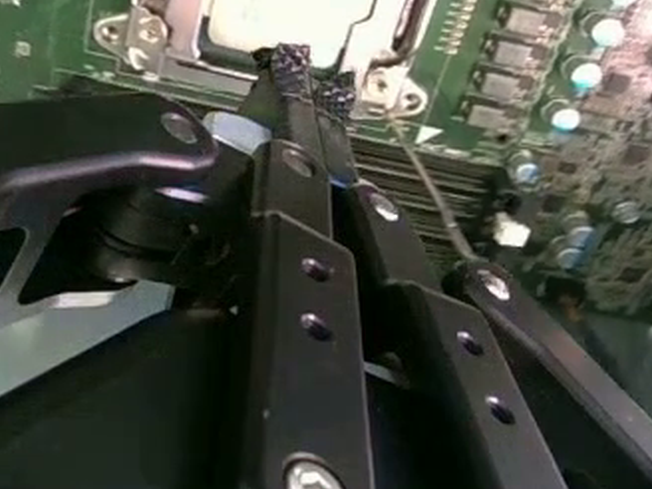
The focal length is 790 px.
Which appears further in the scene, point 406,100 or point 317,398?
point 406,100

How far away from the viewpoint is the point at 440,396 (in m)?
0.09

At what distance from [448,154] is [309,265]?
169mm

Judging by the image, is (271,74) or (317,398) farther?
(271,74)

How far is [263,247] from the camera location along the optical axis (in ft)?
0.31

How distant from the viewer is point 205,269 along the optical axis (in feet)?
0.37

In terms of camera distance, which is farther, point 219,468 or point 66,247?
point 66,247

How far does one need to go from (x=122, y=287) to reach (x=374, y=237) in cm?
3.6

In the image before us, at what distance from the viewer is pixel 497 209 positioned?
25.7cm

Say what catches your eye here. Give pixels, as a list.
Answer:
- thin wire lever [446, 211]

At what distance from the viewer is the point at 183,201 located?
0.11 m

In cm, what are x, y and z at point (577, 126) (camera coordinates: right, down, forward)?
(7.8, -3.7, 25.3)

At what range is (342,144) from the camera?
142mm

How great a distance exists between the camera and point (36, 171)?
0.09 m

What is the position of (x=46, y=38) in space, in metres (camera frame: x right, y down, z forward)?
(-0.084, -0.062, 0.225)

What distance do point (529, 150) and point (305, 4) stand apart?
8.8 cm

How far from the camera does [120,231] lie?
105 millimetres

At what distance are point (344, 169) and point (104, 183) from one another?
0.05 meters
